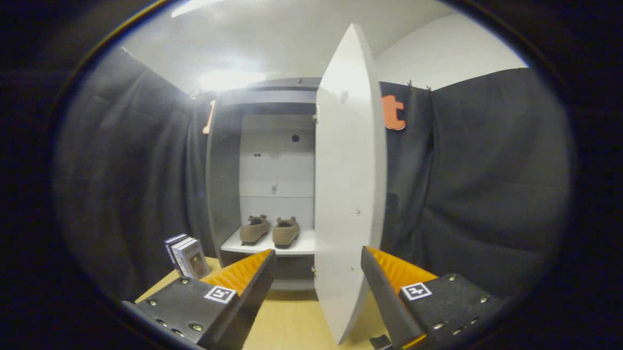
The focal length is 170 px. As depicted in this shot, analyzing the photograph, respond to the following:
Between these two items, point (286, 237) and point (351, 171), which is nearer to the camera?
point (351, 171)

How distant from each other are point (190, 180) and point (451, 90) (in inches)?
73.00

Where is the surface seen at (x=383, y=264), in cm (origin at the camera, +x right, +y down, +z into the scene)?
(5.2, 7.6, 10.4)

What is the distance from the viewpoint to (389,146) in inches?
37.56

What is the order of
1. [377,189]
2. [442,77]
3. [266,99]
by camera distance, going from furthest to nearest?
[442,77] → [266,99] → [377,189]

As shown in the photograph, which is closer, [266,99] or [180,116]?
[266,99]

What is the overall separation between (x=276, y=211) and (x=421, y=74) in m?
1.594

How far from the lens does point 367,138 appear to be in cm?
22.7

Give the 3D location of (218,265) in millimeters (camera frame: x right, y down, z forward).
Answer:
(-554, 592, 777)

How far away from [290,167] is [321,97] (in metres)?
0.409

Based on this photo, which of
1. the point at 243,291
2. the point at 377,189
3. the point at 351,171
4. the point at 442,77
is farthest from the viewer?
the point at 442,77

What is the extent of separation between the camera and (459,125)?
0.694m

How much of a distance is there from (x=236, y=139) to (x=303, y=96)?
0.367m

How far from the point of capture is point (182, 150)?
977mm

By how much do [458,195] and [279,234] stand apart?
928 millimetres

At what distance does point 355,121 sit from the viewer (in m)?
0.264

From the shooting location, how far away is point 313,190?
2.639 feet

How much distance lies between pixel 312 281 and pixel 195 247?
1.885ft

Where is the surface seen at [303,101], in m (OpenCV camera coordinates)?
(-0.032, -0.296, 0.557)

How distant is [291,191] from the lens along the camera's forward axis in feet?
2.612

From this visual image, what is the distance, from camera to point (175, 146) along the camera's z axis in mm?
911

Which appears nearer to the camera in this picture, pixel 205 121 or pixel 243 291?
pixel 243 291

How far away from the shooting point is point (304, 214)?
796mm
